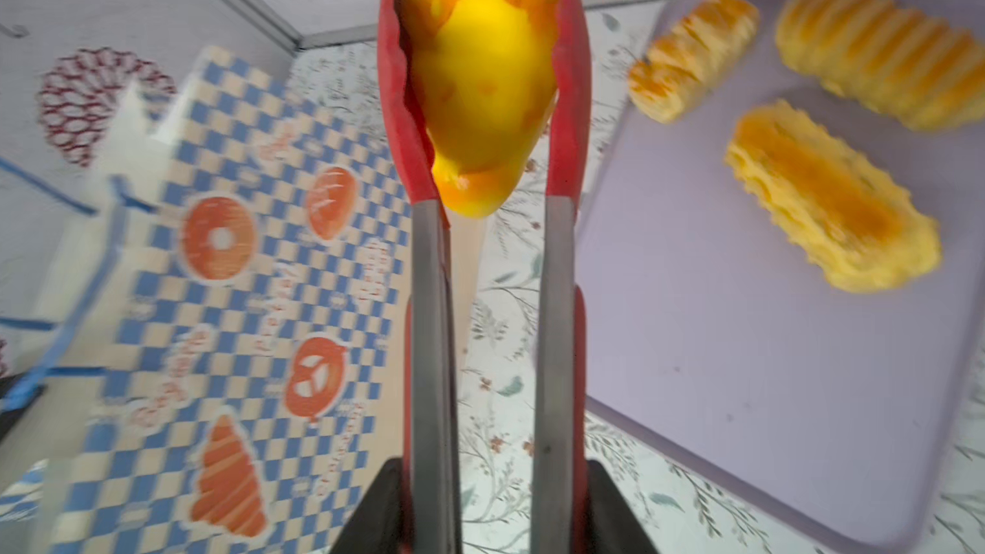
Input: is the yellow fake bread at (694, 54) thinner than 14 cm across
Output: Yep
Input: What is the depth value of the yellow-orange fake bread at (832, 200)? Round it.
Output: The depth is 28 cm.
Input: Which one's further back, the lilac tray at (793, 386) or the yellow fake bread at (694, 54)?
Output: It's the yellow fake bread.
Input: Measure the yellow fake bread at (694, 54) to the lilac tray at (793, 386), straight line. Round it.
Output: About 25 cm, straight-line.
